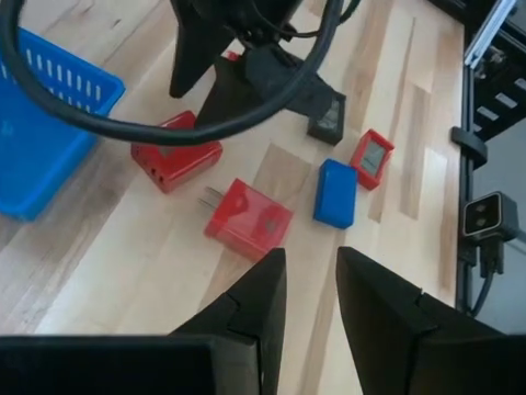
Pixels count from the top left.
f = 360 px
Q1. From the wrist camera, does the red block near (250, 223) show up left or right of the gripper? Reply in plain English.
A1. left

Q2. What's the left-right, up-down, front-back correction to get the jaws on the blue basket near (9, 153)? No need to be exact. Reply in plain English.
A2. Should be 0.21 m left, 0.00 m up and 0.15 m forward.

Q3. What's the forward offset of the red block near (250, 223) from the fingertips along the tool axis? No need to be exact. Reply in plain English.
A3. 0.16 m or so.

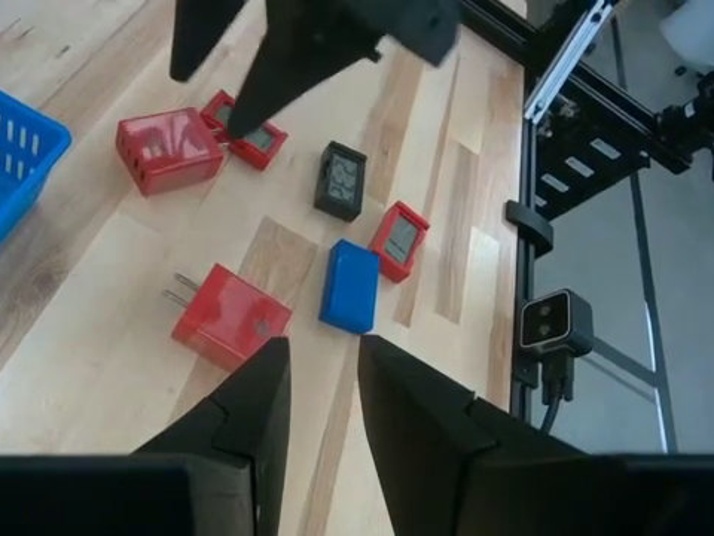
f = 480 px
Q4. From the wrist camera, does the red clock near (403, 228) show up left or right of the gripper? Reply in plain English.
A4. right

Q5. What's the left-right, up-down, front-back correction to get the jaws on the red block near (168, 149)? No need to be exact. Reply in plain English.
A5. Should be 0.09 m left, 0.02 m up and 0.22 m forward.

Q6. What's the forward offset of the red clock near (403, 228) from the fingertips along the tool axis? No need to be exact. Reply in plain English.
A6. 0.29 m or so.

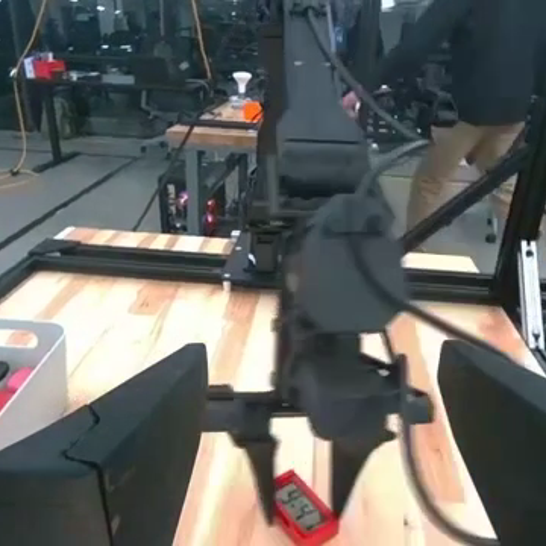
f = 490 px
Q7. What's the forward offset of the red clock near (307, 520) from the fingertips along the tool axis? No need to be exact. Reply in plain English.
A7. 0.20 m or so.

